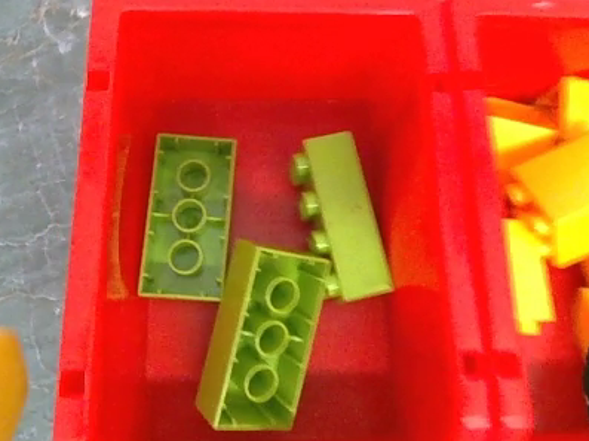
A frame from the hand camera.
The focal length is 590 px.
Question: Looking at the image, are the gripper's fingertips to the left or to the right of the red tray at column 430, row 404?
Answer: Left

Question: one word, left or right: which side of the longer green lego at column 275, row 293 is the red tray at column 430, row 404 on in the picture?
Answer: Right

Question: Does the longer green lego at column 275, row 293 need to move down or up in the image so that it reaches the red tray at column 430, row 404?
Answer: Down

